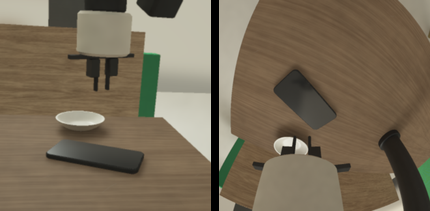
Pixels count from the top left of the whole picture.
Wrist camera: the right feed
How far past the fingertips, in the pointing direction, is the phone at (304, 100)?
That'd be 103 mm.
